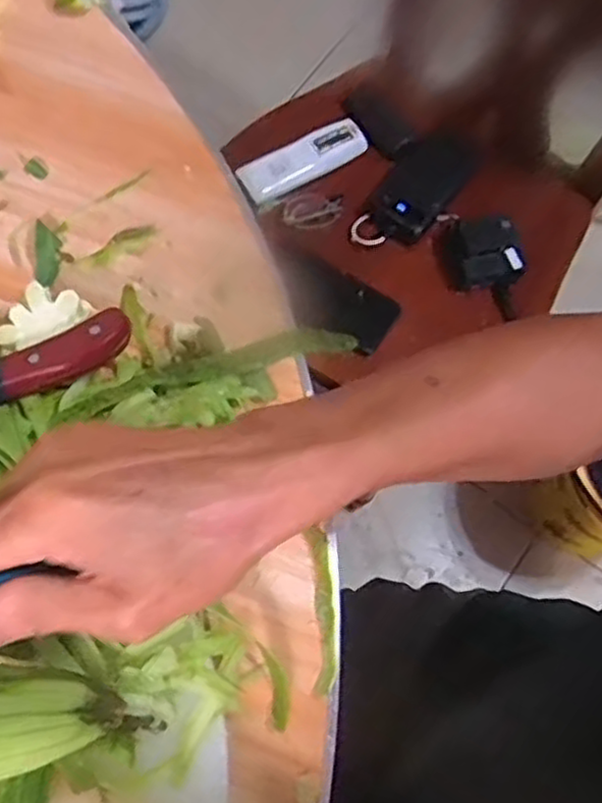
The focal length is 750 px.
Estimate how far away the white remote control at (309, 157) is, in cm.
85.1
